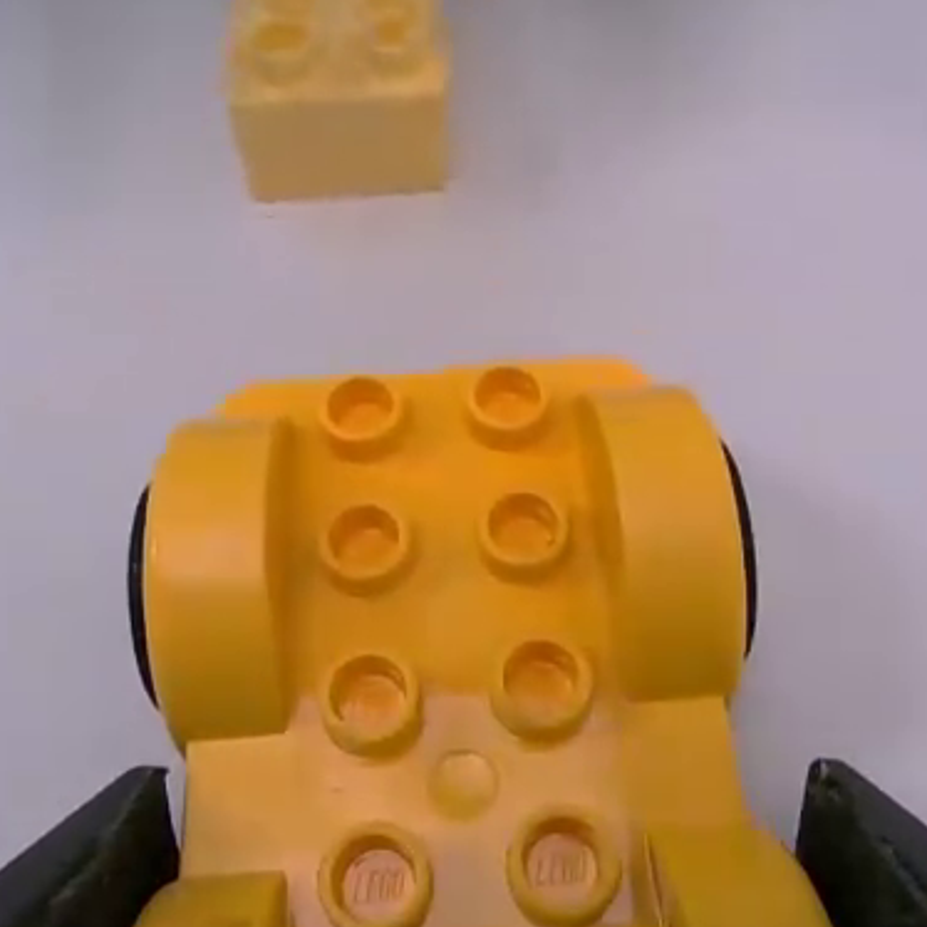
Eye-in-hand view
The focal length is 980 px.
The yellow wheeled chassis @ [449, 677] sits 2 centimeters from the gripper's fingertips.
